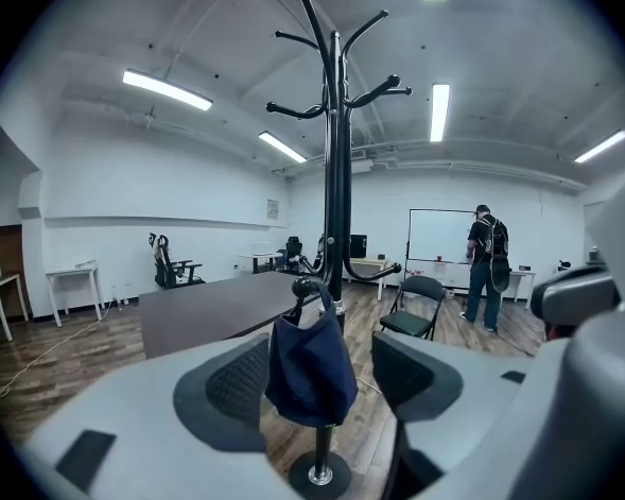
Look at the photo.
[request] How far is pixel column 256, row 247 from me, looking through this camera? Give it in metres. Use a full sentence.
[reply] From the lens, pixel column 256, row 247 is about 3.30 m away.
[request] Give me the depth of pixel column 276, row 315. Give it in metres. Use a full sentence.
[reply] Seen from the camera, pixel column 276, row 315 lies at a depth of 0.72 m.
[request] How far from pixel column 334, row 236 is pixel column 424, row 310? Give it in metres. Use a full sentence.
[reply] As the crow flies, pixel column 424, row 310 to pixel column 334, row 236 is 2.80 m.
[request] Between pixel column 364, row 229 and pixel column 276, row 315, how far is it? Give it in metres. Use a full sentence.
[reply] The distance of pixel column 276, row 315 from pixel column 364, row 229 is about 3.27 m.
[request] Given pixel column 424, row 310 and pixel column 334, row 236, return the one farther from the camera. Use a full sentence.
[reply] As for pixel column 424, row 310 and pixel column 334, row 236, the farther away is pixel column 424, row 310.
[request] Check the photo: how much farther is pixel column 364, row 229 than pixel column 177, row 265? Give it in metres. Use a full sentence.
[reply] The extra depth of pixel column 364, row 229 over pixel column 177, row 265 is 1.33 m.
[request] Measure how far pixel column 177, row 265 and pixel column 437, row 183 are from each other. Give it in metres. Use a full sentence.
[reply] A straight line from pixel column 177, row 265 to pixel column 437, row 183 would be 5.17 m long.
